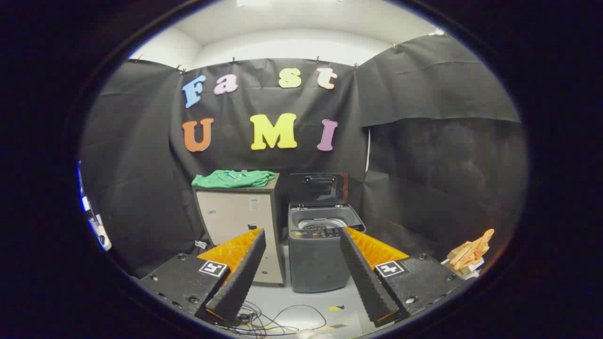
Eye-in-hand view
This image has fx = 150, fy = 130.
does the spot at (345, 138) exceed 200 cm in distance from the camera

no

Please tell me the depth of the spot at (351, 91) as seen from the camera.

The depth is 114.9 cm.

Estimate the true distance between the spot at (351, 82) and the spot at (364, 117).

Looks like 43.5 cm.

what is distance of the spot at (351, 82) to the camera

Maybe 112.3 cm.

Which is farther from the spot the photo was taken from, the spot at (282, 166) or the spot at (342, 208)?

The more distant is the spot at (282, 166).

